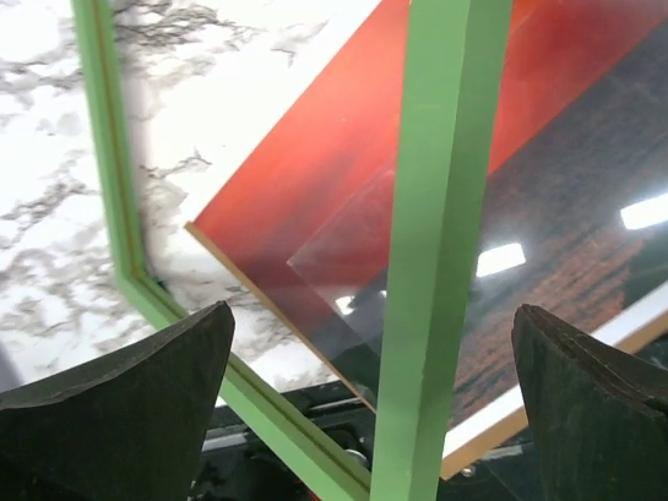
Prompt: Looking at the image, how far left or right of the fingertips is the green strip at <461, 5> in mm? No need to be exact. Format: JSON Count left as positive.
Response: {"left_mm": -23}

Prompt: Along the direction of approach, how far does the green strip at <461, 5> lie ahead of the tips in mm? No need to be exact. Format: JSON
Response: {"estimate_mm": 46}

